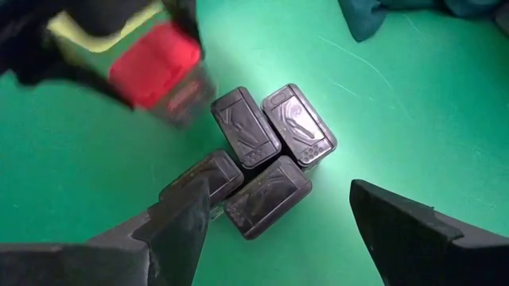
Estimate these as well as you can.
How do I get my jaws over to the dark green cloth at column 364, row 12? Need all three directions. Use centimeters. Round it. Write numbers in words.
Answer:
right ten centimetres, up nine centimetres and forward twenty centimetres
